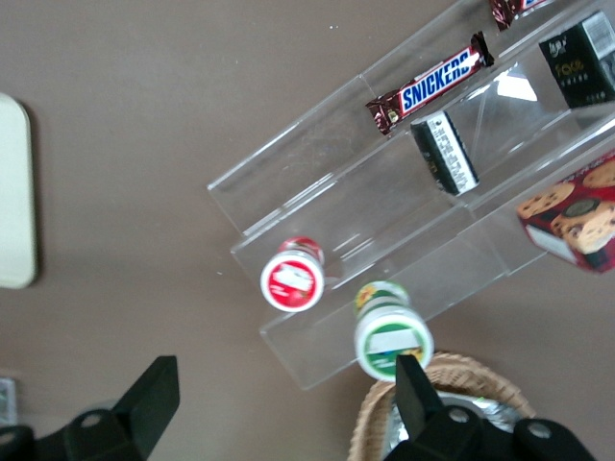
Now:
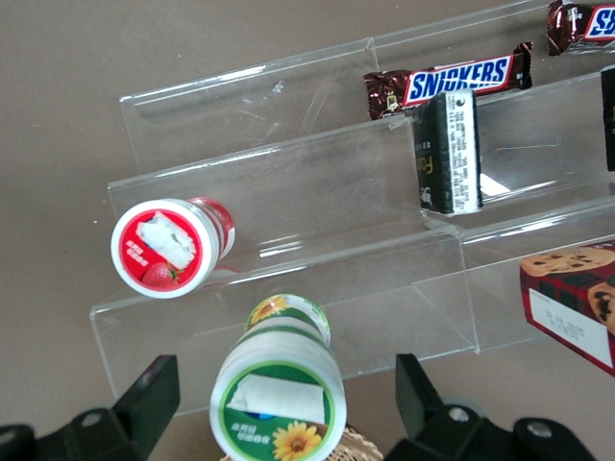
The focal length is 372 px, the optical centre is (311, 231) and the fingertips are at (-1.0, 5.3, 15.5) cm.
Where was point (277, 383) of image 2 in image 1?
[388, 334]
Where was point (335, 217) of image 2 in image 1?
[384, 217]
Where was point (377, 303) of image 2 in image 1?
[430, 267]
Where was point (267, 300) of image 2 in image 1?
[362, 289]
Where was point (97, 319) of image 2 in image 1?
[267, 334]
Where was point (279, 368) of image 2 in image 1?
[385, 326]
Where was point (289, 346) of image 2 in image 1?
[386, 313]
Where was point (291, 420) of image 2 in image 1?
[402, 350]
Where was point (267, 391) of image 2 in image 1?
[384, 340]
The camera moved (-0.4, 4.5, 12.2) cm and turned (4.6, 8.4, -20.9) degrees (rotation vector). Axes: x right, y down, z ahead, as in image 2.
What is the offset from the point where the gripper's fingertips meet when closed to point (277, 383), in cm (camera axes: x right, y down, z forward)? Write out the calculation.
Same point in image 1: (388, 334)
Lens distortion: small
With the camera's turn undone = (388, 334) rotated by (-4.6, -8.4, 20.9) degrees = (287, 376)
Parallax in x = 287 - 277 = 10 px
Pixels from centre = 287 - 311 = -24 px
Depth = (focal length * move right - pixels from centre * move ahead) / parallax = (372 * (-0.4) - (-24) * 12.2) / 10 = (-148.8 - (-292.8)) / 10 = 144 / 10 = 14.4 cm
Right of the camera = (x - centre x) * depth / focal length = (277 - 311) * 14.4 / 372 = -1.3 cm
Down from the camera = (y - centre y) * depth / focal length = (383 - 231) * 14.4 / 372 = 5.9 cm
From the fingertips = (right, down, depth) - fingertips = (-1.3, 5.9, 14.4) - (-1.0, 5.3, 15.5) = (-0.3, 0.6, -1.1) cm
Would the fingertips close on that exact spot? yes
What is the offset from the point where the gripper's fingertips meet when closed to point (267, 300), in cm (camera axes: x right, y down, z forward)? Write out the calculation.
Same point in image 1: (362, 289)
Lens distortion: small
With the camera's turn undone = (362, 289) rotated by (-4.6, -8.4, 20.9) degrees = (279, 324)
Parallax in y = 324 - 300 = 24 px
Pixels from centre = 324 - 231 = 93 px
Depth = (focal length * move down - pixels from centre * move ahead) / parallax = (372 * 4.5 - 93 * 12.2) / 24 = (1674 - 1134.6) / 24 = 539.4 / 24 = 22.5 cm
Right of the camera = (x - centre x) * depth / focal length = (267 - 311) * 22.5 / 372 = -2.7 cm
Down from the camera = (y - centre y) * depth / focal length = (300 - 231) * 22.5 / 372 = 4.2 cm
From the fingertips = (right, down, depth) - fingertips = (-2.7, 4.2, 22.5) - (-1.0, 5.3, 15.5) = (-1.7, -1.1, 7.0) cm
Would the fingertips close on that exact spot? no
